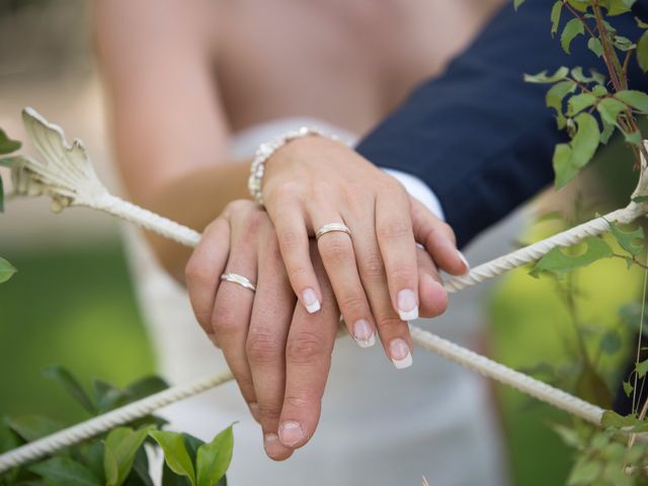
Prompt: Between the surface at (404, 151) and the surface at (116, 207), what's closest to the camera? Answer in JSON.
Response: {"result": "surface at (116, 207)"}

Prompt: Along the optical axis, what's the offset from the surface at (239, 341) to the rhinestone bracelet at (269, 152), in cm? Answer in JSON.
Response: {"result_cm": 9.8}

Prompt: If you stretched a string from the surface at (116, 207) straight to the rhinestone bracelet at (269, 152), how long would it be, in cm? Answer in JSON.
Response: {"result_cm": 10.5}

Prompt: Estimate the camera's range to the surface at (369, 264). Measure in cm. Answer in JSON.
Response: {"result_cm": 60.2}

